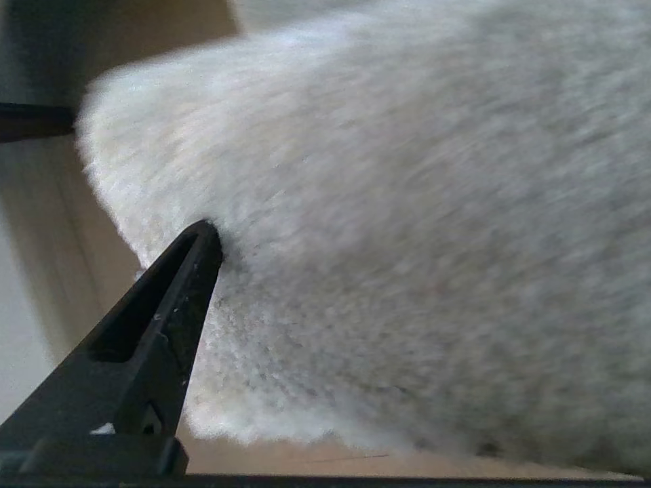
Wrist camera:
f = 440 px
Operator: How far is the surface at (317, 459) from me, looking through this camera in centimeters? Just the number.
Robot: 36.7
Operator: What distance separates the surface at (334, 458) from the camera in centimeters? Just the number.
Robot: 35.6
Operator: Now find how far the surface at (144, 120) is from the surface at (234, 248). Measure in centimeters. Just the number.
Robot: 4.2
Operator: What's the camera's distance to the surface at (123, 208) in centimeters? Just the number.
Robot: 12.5
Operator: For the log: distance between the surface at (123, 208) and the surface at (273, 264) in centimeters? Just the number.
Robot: 4.9
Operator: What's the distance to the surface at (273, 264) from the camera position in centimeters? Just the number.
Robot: 10.8
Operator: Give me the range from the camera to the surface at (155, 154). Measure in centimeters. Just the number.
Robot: 11.6
